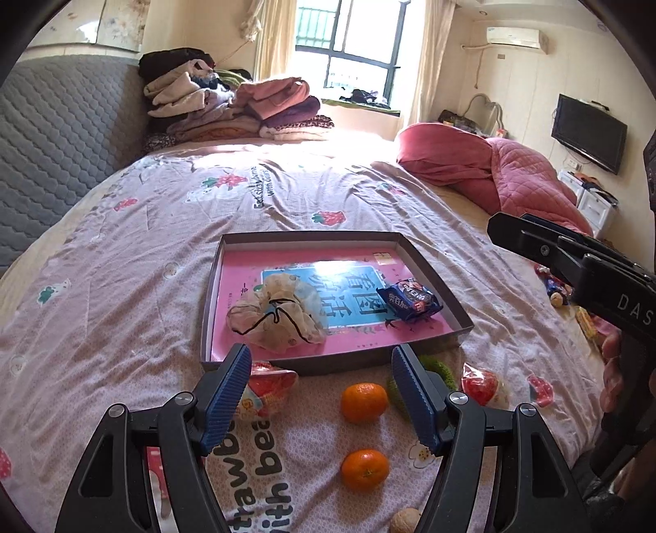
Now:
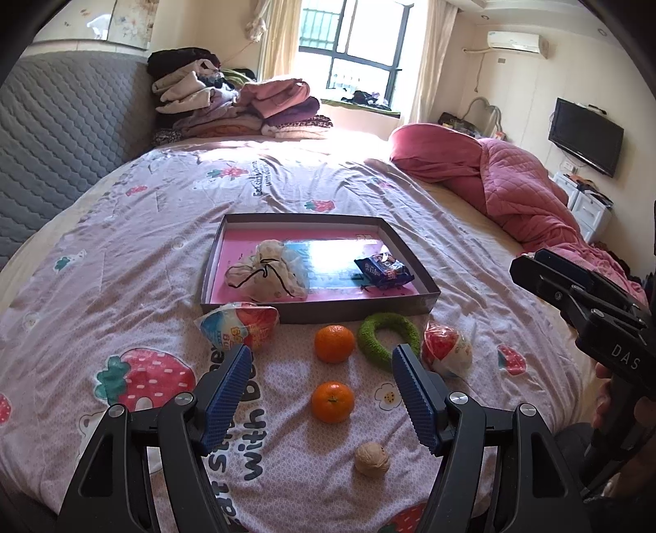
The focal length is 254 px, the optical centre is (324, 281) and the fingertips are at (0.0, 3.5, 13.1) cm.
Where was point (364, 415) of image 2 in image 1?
[398, 477]
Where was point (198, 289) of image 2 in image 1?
[196, 333]
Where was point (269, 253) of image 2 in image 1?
[279, 289]
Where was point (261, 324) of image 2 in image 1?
[278, 392]
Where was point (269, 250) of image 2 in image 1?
[279, 285]
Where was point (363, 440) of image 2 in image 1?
[398, 504]
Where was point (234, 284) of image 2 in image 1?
[239, 329]
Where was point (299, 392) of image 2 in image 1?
[326, 461]
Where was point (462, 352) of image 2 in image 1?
[501, 399]
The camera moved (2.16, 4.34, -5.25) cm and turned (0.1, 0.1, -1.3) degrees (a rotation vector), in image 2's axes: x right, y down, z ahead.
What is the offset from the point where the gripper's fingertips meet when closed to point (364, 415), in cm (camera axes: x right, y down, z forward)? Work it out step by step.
Same point in image 1: (398, 477)
Lens distortion: too large to triangulate
Depth by eye ~ 21.7 cm
Right of the camera ~ 3.9 cm
Down from the camera ~ 12.9 cm
From the fingertips = (right, down, depth) - fingertips = (3.9, 12.9, 21.7) - (0.0, 3.5, 13.1) = (3.9, 9.4, 8.6) cm
Is that point where the fingertips would close? no
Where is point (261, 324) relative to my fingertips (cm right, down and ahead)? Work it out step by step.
Same point in image 1: (278, 392)
Lens distortion: too large to triangulate
Depth by eye ~ 23.2 cm
Right of the camera ~ -5.9 cm
Down from the camera ~ 4.1 cm
From the fingertips = (right, down, depth) - fingertips = (-5.9, 4.1, 23.2) - (0.0, 3.5, 13.1) = (-5.9, 0.6, 10.1) cm
Is that point where the fingertips would close? no
